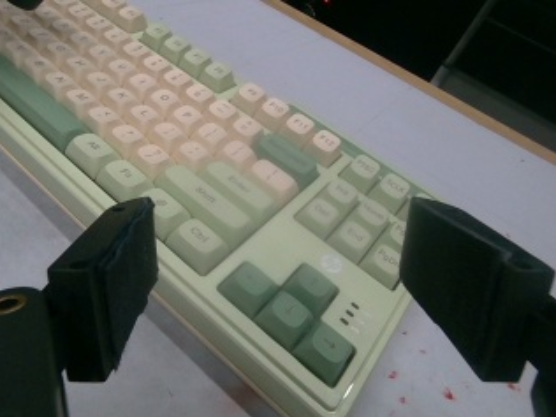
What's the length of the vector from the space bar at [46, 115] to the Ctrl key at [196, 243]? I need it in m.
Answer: About 0.104 meters, straight-line.
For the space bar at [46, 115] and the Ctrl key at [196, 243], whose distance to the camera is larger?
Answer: It would be the space bar.
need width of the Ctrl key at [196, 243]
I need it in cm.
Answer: My estimate is 2.2 centimeters.
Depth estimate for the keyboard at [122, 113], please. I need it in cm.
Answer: It's 20.8 centimeters away.
